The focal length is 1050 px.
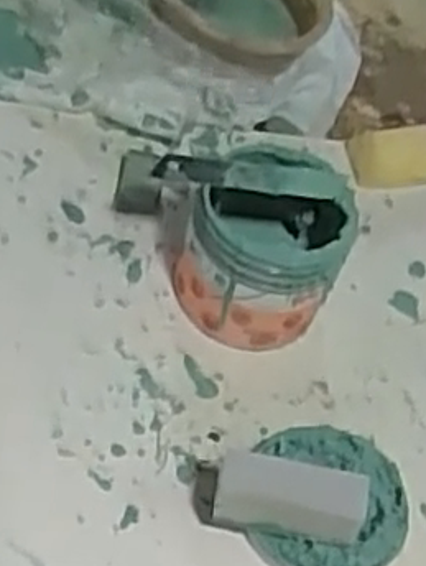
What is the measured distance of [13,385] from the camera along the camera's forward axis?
0.514m

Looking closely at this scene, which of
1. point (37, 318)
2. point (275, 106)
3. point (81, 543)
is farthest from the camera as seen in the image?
point (275, 106)

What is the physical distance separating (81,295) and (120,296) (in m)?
0.021

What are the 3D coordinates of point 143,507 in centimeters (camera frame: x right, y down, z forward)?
(-3.3, 10.7, 49.8)

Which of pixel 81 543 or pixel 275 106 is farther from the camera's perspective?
pixel 275 106

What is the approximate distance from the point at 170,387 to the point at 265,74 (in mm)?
252

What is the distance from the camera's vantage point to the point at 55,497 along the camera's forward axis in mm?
488

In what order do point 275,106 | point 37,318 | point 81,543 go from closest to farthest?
point 81,543 → point 37,318 → point 275,106

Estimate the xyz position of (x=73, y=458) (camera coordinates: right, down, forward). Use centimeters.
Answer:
(-6.8, 8.4, 50.3)

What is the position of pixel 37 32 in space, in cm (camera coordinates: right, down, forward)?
(-10.8, -15.2, 68.5)

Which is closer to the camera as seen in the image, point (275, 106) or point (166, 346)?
point (166, 346)

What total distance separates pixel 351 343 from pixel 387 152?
0.138m

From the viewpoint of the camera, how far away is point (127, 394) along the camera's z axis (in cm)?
53.1

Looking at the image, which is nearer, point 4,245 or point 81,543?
point 81,543

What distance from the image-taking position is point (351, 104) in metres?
0.728

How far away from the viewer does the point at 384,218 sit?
0.650 m

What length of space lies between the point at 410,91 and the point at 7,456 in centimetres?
42.2

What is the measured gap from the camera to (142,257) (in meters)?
0.589

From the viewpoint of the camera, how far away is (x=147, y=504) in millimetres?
499

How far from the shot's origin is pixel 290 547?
48.5cm

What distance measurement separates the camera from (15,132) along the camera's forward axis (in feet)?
2.015

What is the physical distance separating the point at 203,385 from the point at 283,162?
12.1cm

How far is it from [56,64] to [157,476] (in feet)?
0.938
